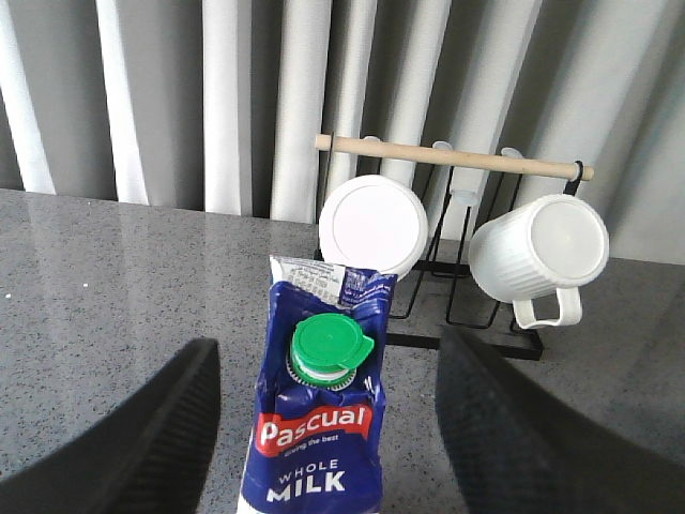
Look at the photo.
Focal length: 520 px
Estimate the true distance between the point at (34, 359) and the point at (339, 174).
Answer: 33.9 centimetres
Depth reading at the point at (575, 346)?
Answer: 53.7 centimetres
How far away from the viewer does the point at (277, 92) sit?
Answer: 58.0 centimetres
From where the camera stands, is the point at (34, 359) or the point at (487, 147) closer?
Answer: the point at (34, 359)
